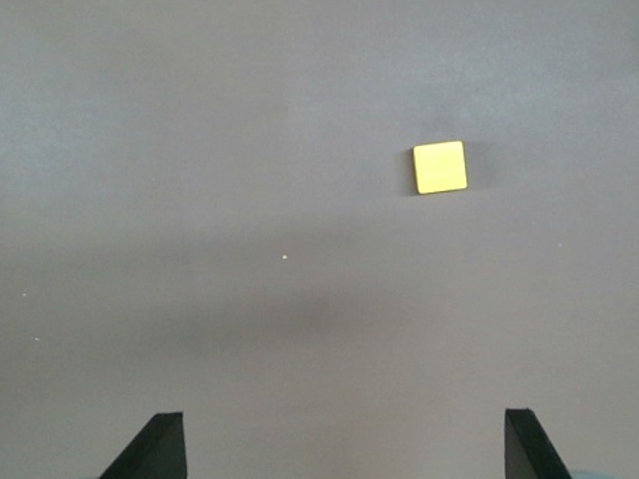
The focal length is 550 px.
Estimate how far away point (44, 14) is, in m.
0.587
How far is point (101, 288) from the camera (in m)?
0.631
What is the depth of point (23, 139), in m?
0.607
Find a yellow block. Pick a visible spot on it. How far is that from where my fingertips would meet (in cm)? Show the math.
Where the fingertips would meet: at (345, 420), depth ≈ 16.4 cm
Yellow block: at (438, 160), depth ≈ 56.7 cm
Forward = object depth - fingertip depth = 56.7 - 16.4 = 40.3 cm
Right of the fingertips ≈ 7.1 cm
Down from the fingertips ≈ -12.4 cm
Straight-line distance = √(forward² + right² + down²) = √(40.3² + 7.1² + (-12.4)²) = 42.8 cm
